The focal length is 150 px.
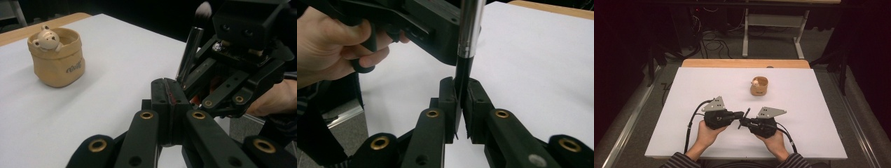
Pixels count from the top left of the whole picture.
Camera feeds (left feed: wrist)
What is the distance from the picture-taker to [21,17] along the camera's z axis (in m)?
1.35

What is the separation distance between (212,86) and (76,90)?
22.8 cm

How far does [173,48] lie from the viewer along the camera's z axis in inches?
18.20

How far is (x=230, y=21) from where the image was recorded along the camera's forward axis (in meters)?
0.13

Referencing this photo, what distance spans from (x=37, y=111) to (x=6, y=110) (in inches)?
1.61

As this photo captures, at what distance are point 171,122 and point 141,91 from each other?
0.729ft

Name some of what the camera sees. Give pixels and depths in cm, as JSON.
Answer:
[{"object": "tan bear pot", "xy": [57, 57], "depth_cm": 23.7}]

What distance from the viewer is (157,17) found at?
2.367 ft

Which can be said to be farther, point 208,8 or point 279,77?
point 279,77

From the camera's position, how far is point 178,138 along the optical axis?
0.270 ft

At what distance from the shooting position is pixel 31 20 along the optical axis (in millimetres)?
1691

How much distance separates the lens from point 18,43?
0.35 m

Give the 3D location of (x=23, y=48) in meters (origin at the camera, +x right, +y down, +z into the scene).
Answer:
(-0.284, -0.082, 0.342)

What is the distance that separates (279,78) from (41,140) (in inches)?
10.97

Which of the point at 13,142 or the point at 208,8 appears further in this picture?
the point at 13,142

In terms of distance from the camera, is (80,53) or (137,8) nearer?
(80,53)

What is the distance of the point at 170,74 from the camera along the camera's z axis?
0.36 meters

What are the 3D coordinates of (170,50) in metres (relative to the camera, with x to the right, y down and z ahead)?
(0.065, -0.102, 0.453)
